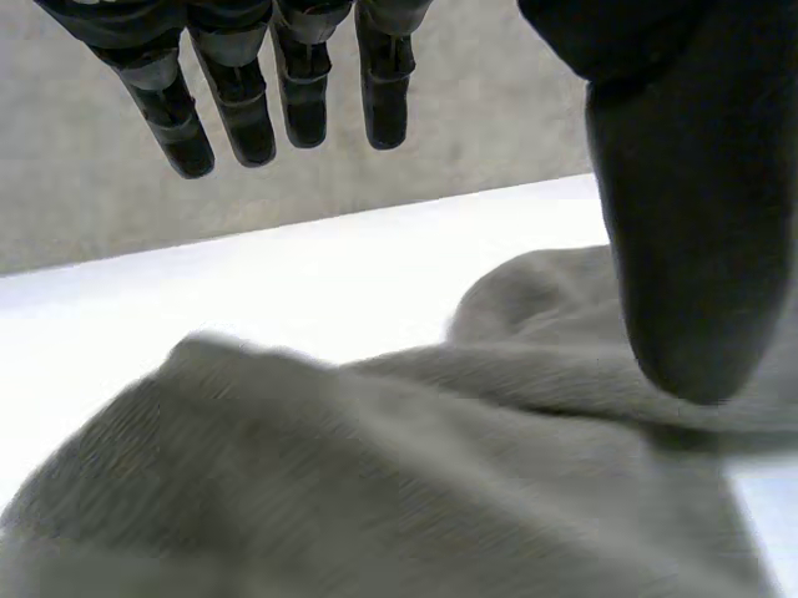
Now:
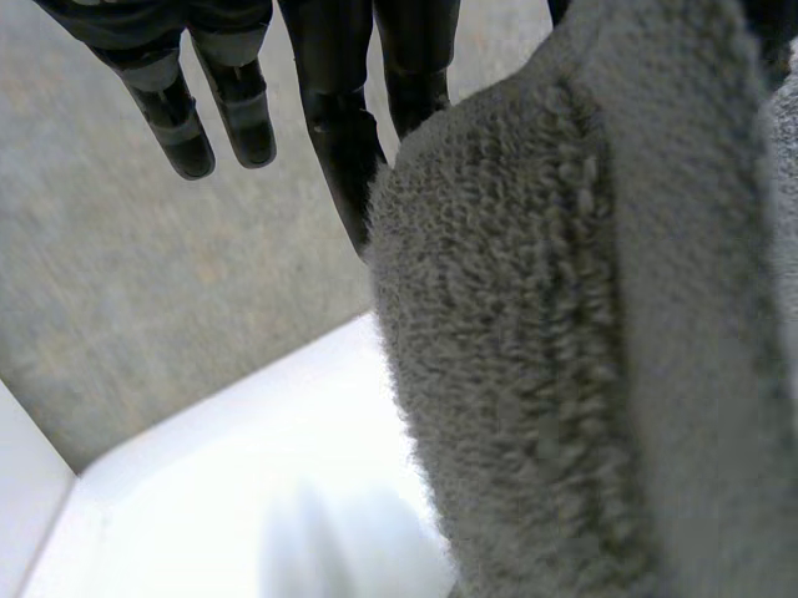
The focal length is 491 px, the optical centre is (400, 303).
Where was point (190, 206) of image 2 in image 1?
[61, 53]
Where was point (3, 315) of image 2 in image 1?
out of view
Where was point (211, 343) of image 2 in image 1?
[50, 213]
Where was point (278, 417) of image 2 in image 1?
[103, 306]
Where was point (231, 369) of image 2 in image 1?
[68, 248]
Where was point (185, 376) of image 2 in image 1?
[8, 241]
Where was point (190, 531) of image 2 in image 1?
out of view
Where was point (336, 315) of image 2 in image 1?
[202, 227]
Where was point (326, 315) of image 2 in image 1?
[191, 223]
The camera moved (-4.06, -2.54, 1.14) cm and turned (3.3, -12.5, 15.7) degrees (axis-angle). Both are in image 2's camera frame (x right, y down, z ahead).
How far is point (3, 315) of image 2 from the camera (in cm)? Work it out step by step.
In image 1: out of view, so can't triangulate
Depth by eye ≈ 54.4 cm
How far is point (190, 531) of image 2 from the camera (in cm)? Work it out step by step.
In image 1: out of view, so can't triangulate
Depth by eye ≈ 40.4 cm
